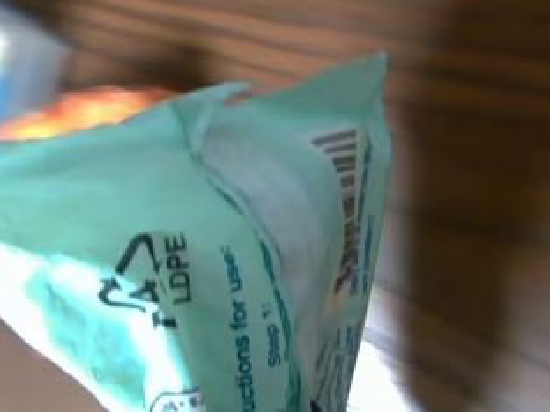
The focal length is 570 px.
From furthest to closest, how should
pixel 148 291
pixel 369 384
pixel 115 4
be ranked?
1. pixel 115 4
2. pixel 369 384
3. pixel 148 291

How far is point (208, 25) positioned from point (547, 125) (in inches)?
3.40

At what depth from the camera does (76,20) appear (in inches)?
6.97

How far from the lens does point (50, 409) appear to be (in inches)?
8.34

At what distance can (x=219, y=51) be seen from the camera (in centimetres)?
15.6

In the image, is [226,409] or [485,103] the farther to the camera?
[485,103]

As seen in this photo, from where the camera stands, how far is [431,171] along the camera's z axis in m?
0.135

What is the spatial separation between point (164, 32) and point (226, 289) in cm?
11.8

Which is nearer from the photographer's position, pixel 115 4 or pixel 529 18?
pixel 529 18

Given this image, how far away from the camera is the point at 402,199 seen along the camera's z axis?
13.9 cm

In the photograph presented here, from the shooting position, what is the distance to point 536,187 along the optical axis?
126 mm

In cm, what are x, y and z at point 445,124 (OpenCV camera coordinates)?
(3.7, -1.8, 13.2)

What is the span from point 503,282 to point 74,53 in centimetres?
14.0

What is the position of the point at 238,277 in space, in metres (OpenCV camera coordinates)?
(-0.004, 0.008, 0.064)

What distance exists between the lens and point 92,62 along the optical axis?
17.6 cm

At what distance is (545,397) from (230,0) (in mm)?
122

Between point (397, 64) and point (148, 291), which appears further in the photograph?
point (397, 64)

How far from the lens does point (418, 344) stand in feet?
0.464

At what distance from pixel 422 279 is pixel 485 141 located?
0.034m

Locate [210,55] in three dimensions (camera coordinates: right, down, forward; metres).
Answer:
(-0.018, -0.041, 0.157)

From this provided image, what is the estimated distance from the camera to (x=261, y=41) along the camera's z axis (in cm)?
15.0

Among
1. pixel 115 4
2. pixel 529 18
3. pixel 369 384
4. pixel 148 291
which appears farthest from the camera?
pixel 115 4
